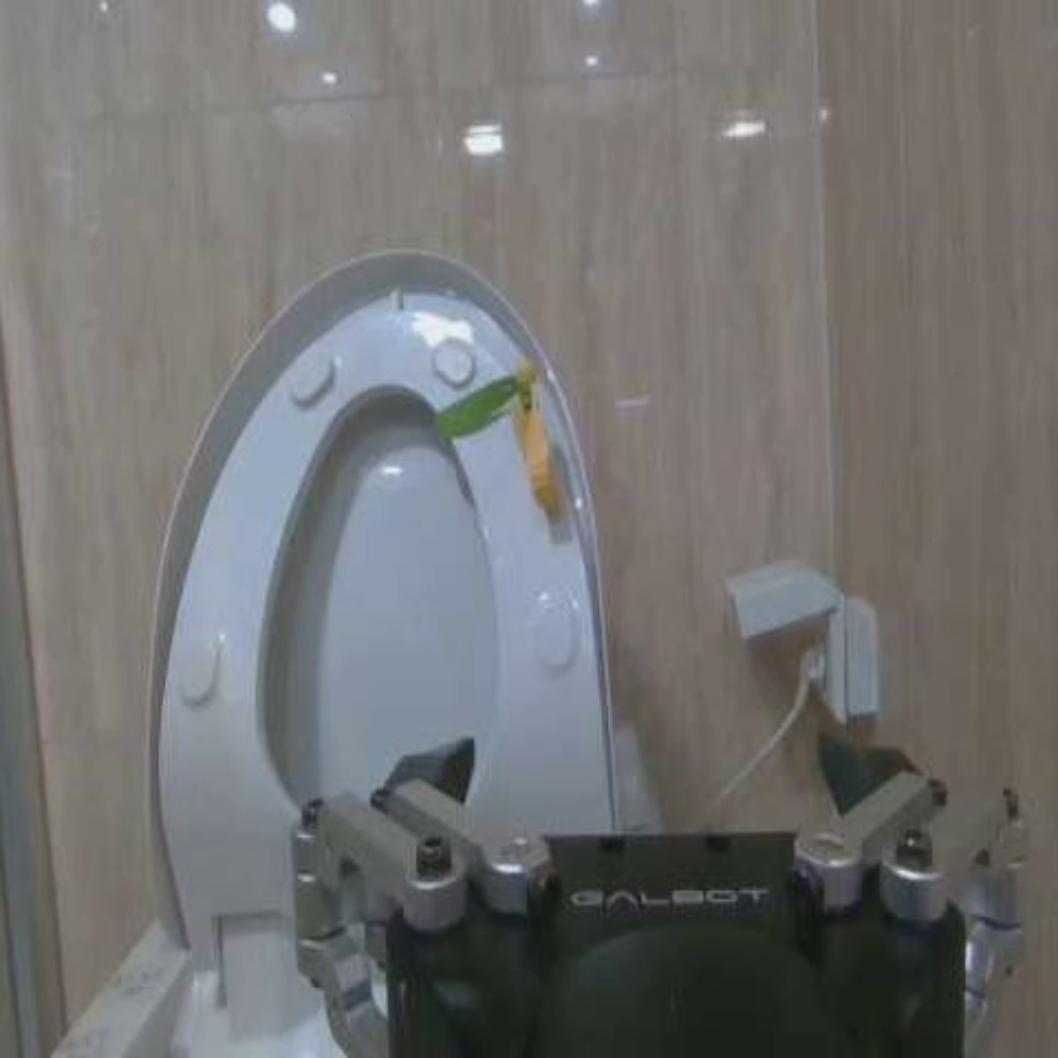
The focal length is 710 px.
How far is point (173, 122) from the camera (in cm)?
90.1
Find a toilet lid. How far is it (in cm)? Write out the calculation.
Pixel: (373, 600)
Opposite edges: (155, 616), (599, 586)
Span in the image = √((599 − 155)² + (616 − 586)²) = 445 px
Real span ≈ 37.2 cm
Depth = focal length × real span / span in the image = 710 × 37.2 / 445 = 59.4 cm
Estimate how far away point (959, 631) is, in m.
0.611
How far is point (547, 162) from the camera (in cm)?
91.4
